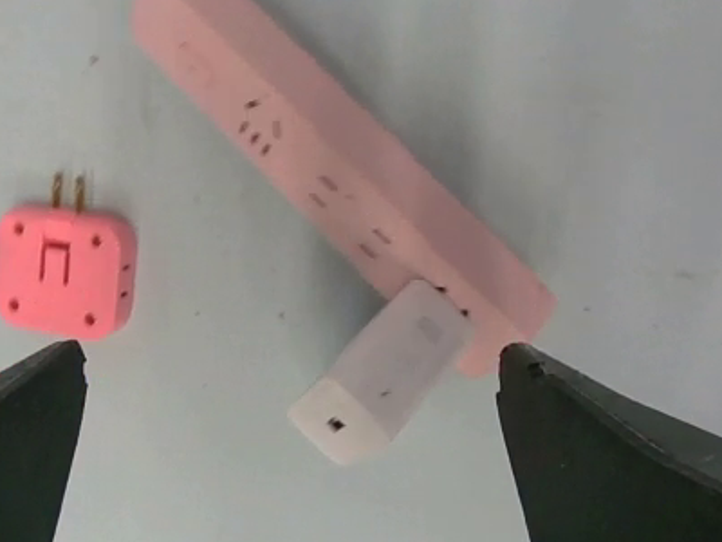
What's the range from the camera to the charger at pixel <365, 400>? Round it.
23 cm
How far should the jaws open to grab the charger at pixel <365, 400>? Round it.
3 cm
How long is the charger at pixel <365, 400> from one end to the other? Round it.
7 cm
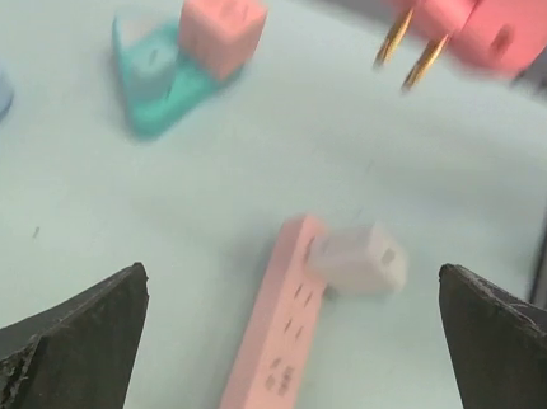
What's the range from the camera to the red-pink plug at pixel <478, 6>? Round it.
14 cm
How far should the jaws open to grab the white charger block at pixel <360, 259>? Round it.
8 cm
